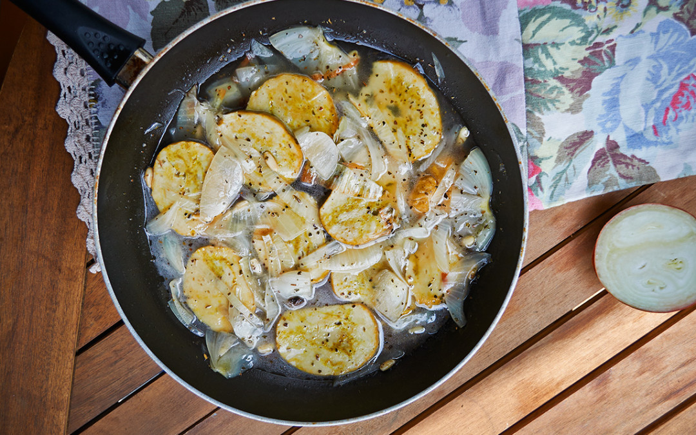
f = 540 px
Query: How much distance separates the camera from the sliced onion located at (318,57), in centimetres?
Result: 36.0 centimetres
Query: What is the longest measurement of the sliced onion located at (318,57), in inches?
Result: 2.4 inches
